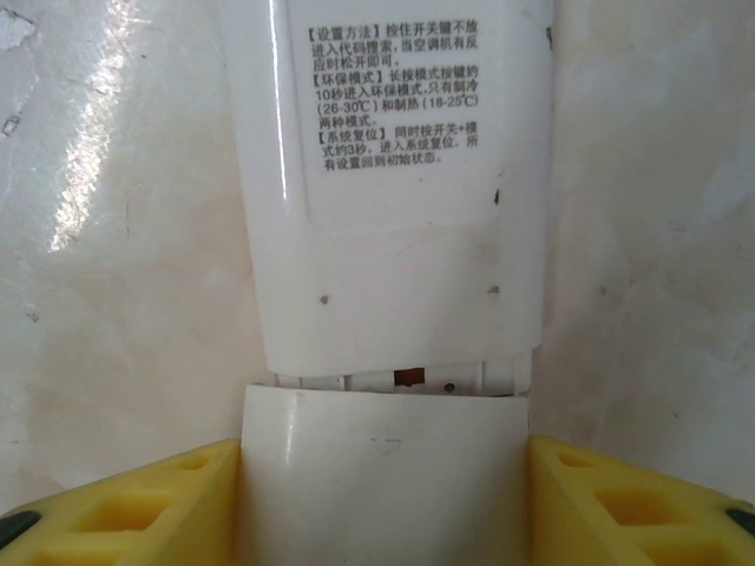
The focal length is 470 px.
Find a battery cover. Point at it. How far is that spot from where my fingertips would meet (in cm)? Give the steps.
Where the fingertips would meet: pixel (380, 463), depth ≈ 9.3 cm
Battery cover: pixel (383, 473), depth ≈ 8.6 cm
Ahead = object depth − fingertip depth = 8.6 − 9.3 = -0.7 cm
Right of the fingertips ≈ 0.1 cm
Down from the fingertips ≈ -0.1 cm
Total distance = √(ahead² + right² + down²) = √((-0.7)² + 0.1² + (-0.1)²) = 0.7 cm
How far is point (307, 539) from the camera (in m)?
0.09
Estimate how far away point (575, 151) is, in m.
0.09
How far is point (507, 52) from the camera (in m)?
0.07
